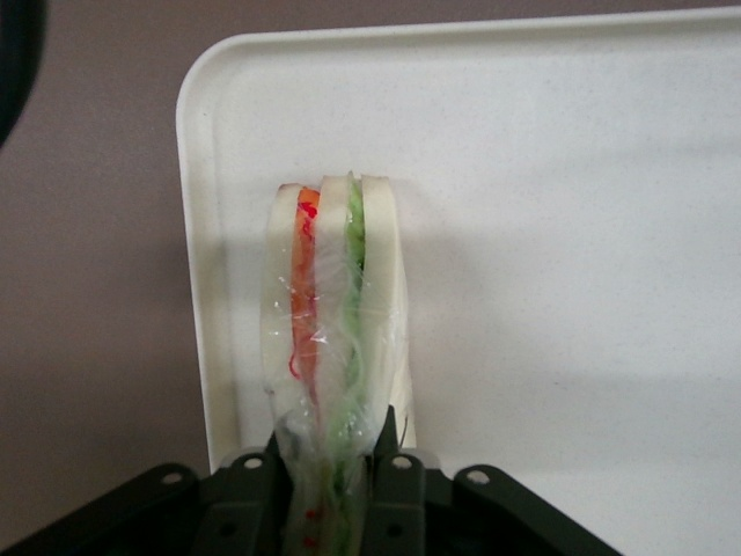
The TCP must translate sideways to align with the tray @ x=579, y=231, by 96 millimetres right.
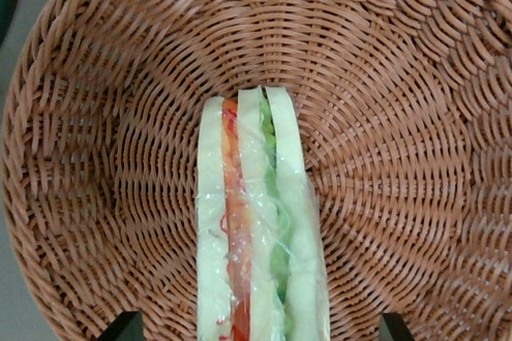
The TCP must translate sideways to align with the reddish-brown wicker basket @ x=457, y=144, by 105 millimetres right.
